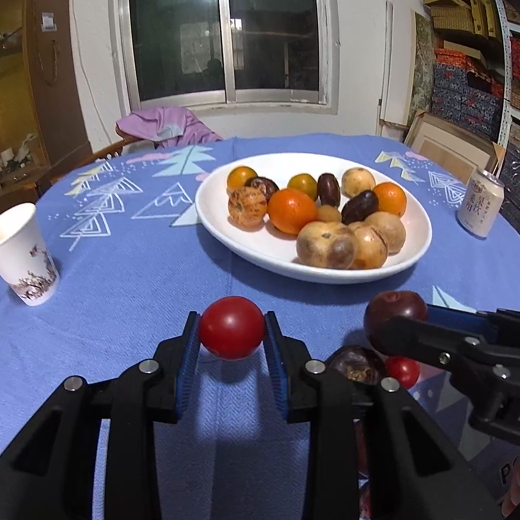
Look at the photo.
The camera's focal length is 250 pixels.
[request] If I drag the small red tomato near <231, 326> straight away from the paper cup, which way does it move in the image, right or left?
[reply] Right.
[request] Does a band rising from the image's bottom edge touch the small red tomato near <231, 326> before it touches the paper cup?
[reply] Yes.
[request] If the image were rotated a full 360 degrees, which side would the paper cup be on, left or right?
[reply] Left.
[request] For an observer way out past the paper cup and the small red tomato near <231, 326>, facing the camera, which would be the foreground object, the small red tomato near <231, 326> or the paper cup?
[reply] The paper cup.
